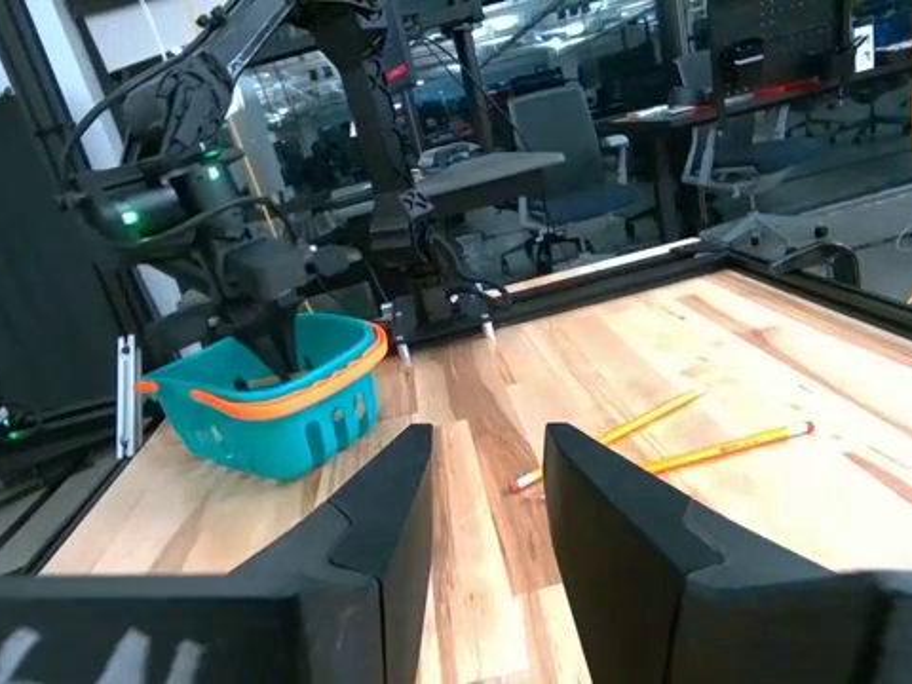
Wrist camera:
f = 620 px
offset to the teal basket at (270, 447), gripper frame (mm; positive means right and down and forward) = -144, 198, 339
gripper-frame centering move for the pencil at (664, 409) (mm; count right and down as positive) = 168, 163
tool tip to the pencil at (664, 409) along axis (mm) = 338
